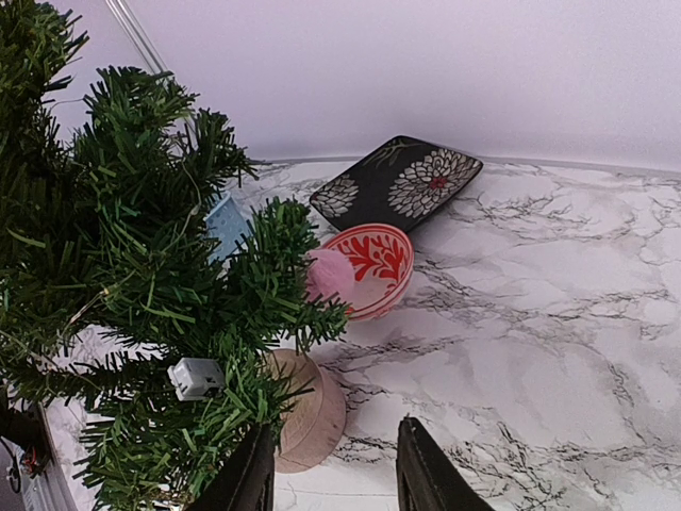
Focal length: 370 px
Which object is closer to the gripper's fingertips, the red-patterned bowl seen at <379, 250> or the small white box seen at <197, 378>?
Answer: small white box
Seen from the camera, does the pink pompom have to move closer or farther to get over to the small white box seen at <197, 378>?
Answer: closer
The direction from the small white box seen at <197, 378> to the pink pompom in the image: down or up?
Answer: up
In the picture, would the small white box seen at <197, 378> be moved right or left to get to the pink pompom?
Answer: right
